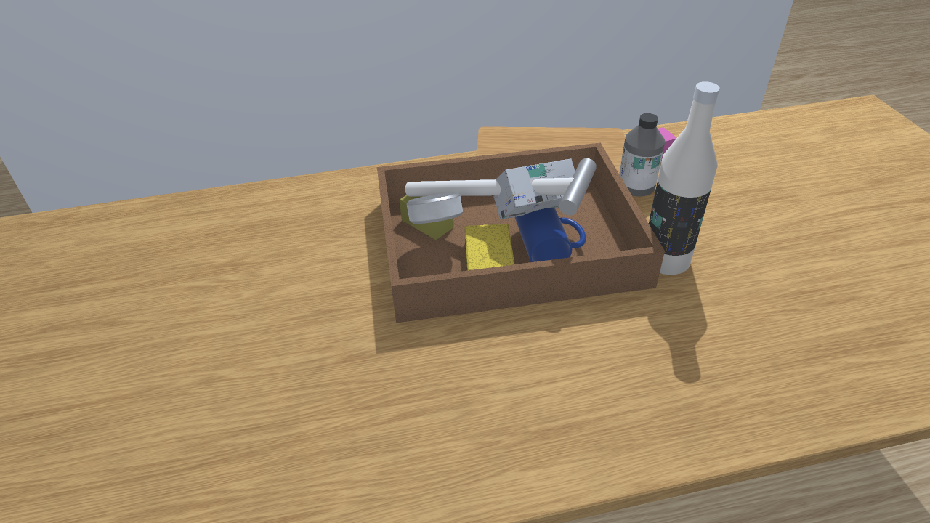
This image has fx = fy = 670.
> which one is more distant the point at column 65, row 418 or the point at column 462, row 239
point at column 462, row 239
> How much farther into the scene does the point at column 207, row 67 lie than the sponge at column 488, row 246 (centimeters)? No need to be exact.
42
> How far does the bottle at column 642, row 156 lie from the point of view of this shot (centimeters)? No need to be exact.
115
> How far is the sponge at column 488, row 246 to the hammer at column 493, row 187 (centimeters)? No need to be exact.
9
